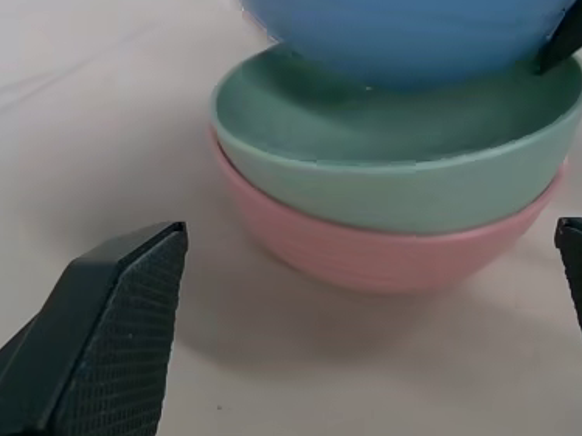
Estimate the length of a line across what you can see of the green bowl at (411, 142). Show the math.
Real span: about 10.6 cm
Opposite edges: (218, 134), (566, 149)
Apparent span = sqrt((566 - 218)^2 + (149 - 134)^2) = 348 px
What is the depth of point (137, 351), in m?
0.08
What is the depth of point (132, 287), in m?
0.08
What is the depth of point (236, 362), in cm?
20.2
